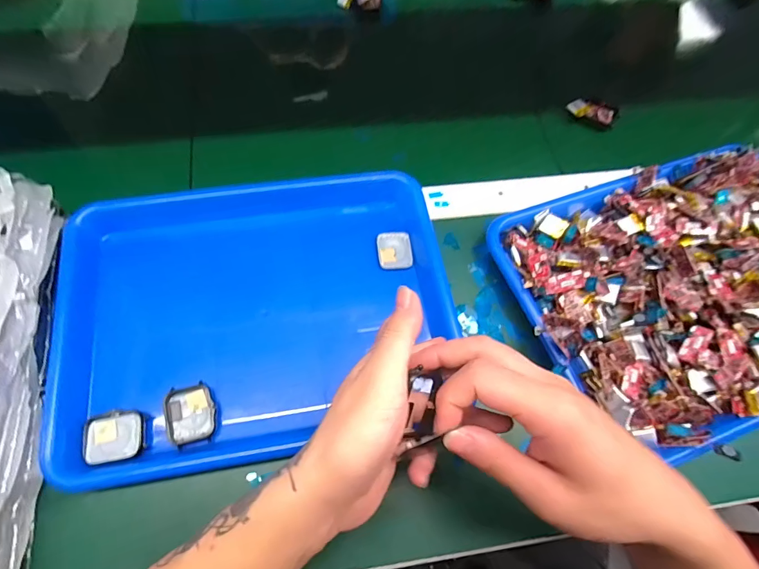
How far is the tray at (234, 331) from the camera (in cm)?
34.5
